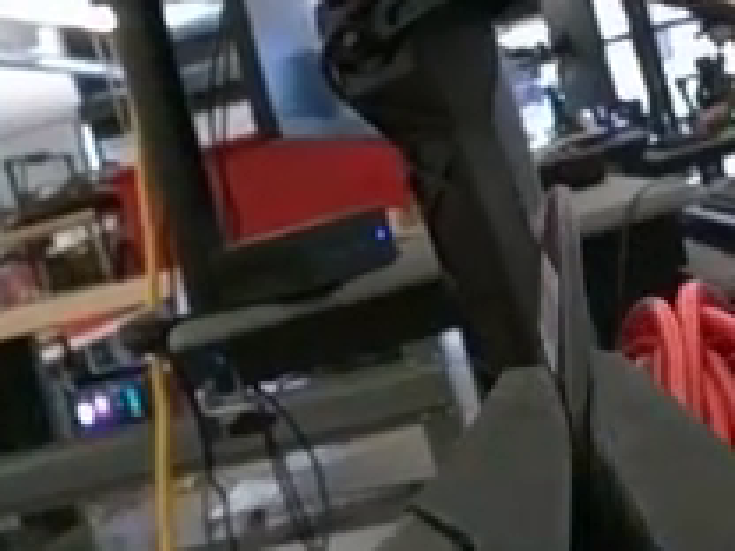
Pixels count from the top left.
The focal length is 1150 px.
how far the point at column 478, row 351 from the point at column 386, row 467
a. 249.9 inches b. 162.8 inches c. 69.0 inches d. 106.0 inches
c
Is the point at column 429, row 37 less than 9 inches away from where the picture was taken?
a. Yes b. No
b
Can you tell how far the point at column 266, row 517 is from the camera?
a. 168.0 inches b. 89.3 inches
b
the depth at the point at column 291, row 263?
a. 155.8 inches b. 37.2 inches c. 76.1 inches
b
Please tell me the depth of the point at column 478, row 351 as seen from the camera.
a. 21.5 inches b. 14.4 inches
a
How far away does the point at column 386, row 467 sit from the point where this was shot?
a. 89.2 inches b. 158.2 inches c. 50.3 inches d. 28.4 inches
a
